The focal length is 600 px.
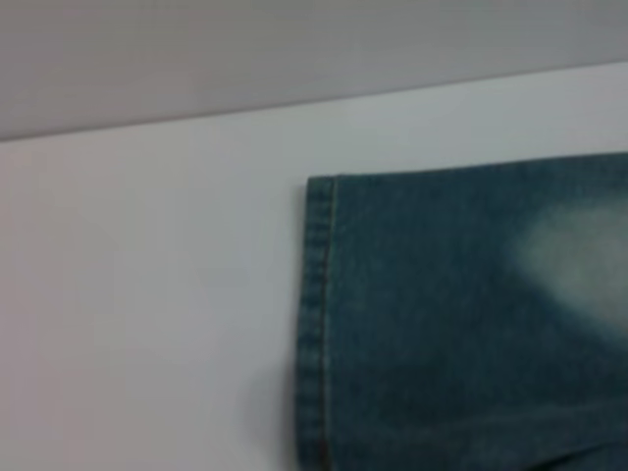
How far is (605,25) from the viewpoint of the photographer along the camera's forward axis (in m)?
0.40

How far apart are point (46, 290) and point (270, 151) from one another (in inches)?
6.25

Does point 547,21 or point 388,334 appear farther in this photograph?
point 547,21

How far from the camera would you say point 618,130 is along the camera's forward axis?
397 millimetres

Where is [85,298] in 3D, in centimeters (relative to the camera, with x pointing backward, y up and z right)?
(-32.0, -3.2, -11.8)

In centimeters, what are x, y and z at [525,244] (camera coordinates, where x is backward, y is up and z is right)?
(-33.3, -0.4, 12.1)

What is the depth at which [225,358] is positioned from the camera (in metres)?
0.30

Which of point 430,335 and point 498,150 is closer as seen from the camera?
point 430,335

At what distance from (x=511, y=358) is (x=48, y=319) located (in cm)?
23.5

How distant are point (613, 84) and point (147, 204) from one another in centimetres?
32.9

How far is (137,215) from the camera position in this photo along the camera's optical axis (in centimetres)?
35.6

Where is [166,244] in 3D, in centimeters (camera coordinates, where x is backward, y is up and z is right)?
(-34.2, -0.4, -8.0)

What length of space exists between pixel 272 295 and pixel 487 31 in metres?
0.23

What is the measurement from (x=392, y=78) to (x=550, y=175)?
0.12m

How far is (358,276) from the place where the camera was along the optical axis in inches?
12.71

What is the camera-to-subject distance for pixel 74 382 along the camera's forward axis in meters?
0.29

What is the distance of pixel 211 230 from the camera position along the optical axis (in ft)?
1.15

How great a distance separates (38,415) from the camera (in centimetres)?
28.1

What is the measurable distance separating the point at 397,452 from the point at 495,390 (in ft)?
0.18

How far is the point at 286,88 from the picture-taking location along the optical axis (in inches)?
15.93

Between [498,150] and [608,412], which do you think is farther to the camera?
[498,150]
